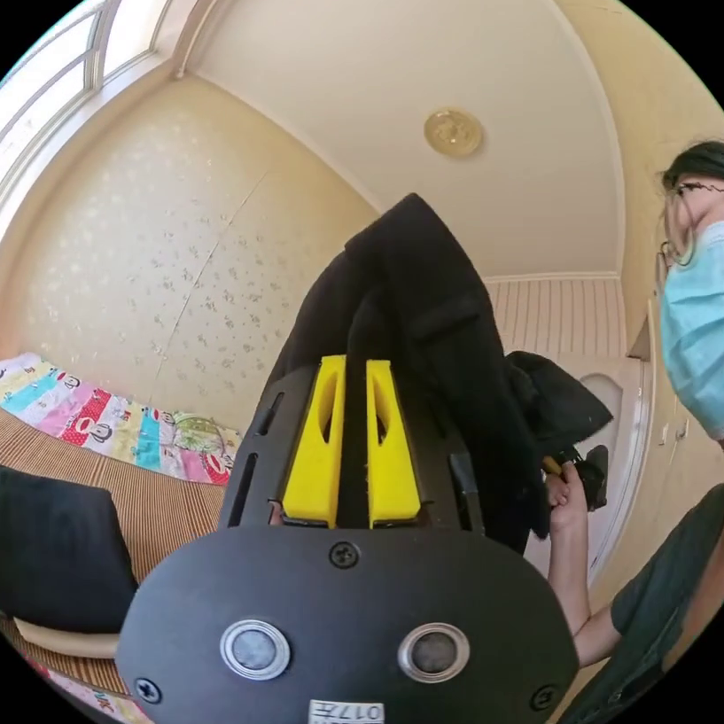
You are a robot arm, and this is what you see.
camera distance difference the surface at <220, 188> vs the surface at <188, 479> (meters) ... 0.7
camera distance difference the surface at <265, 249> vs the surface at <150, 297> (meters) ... 0.7
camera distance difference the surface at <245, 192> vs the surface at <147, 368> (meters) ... 0.3
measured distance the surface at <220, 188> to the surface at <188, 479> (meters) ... 2.2
